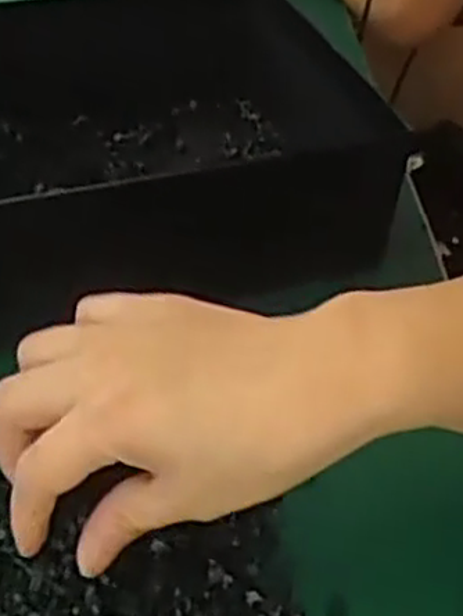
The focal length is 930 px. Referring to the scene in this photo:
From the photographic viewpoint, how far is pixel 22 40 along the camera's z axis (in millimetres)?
513

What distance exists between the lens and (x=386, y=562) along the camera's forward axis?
36.5cm

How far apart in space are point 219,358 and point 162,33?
0.315 meters

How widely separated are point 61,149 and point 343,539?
0.935ft

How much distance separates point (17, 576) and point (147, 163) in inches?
10.60

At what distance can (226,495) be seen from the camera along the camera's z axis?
0.304 m

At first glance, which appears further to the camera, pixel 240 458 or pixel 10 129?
pixel 10 129

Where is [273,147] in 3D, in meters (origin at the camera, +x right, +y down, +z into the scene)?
(0.025, -0.097, 0.559)

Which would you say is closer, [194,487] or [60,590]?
[194,487]

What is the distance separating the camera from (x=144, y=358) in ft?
0.986

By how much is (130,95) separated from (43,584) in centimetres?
31.5

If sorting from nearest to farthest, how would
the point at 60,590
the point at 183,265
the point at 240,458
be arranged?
the point at 240,458
the point at 60,590
the point at 183,265

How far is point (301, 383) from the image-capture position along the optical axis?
0.292 m

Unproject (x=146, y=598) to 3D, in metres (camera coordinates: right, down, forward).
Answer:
(-0.031, 0.104, 0.338)

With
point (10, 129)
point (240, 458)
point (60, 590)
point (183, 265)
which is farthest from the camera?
point (10, 129)

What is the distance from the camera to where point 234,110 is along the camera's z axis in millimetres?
577

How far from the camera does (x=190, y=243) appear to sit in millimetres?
432

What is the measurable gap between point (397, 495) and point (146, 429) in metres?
0.126

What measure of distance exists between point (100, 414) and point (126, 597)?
84 mm

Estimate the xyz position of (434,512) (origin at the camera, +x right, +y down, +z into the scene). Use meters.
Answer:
(0.078, 0.079, 0.369)

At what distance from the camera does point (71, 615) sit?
331mm

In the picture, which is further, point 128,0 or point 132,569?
point 128,0

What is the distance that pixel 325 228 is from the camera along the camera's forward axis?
0.451 meters
